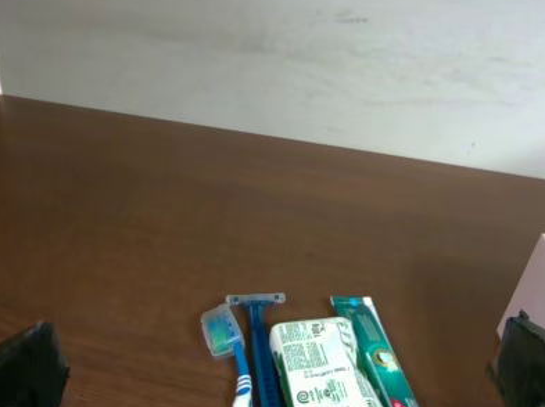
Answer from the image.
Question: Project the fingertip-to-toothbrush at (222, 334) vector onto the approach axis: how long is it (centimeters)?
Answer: 16.4

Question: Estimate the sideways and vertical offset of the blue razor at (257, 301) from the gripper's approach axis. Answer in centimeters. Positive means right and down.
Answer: -1.9, 16.0

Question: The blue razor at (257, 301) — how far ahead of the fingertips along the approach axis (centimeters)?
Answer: 20.1

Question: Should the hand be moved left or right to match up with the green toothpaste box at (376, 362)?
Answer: right

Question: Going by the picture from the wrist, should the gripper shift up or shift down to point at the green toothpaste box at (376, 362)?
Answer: down

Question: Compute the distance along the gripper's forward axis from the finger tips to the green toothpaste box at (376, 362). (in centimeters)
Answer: 14.2

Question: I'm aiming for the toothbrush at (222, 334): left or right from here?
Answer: left

